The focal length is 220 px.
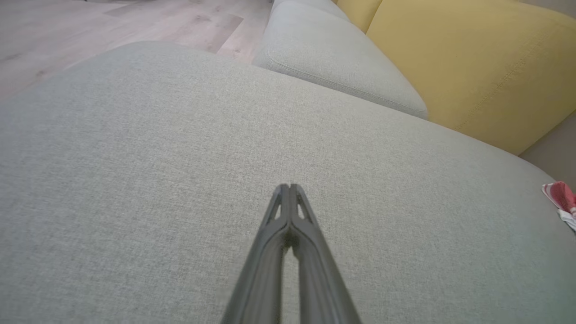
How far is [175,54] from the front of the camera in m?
0.359

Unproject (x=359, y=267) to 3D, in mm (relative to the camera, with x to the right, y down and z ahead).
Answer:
(62, 83, 187)

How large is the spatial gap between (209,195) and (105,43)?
1324mm

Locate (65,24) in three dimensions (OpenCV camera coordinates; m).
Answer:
(-1.132, -0.747, 1.037)

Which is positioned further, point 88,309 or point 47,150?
point 47,150

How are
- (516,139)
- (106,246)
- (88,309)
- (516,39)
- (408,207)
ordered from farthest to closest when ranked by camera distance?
(516,139) → (516,39) → (408,207) → (106,246) → (88,309)

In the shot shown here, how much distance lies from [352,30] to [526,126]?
2.860 feet

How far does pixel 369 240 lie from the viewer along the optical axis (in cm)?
20.5

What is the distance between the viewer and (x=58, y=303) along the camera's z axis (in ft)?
0.386

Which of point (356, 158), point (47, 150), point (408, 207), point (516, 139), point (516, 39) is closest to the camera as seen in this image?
point (47, 150)

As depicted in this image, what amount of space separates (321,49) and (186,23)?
1.338 m

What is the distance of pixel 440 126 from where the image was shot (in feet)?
1.574

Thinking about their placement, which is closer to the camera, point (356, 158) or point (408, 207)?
point (408, 207)

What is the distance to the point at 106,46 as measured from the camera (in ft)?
3.269

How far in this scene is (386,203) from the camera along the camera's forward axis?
0.240 m

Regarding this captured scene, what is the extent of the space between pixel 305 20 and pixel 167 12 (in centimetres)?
125.0

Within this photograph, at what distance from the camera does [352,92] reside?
61.3 cm

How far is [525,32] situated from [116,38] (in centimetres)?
160.5

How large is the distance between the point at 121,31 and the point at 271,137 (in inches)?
56.63

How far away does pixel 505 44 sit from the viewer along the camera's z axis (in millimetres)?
537

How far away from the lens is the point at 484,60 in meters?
0.579

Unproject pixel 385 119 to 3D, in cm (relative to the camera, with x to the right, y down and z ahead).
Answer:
(17.5, -9.3, 39.1)

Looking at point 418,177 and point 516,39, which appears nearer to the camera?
point 418,177
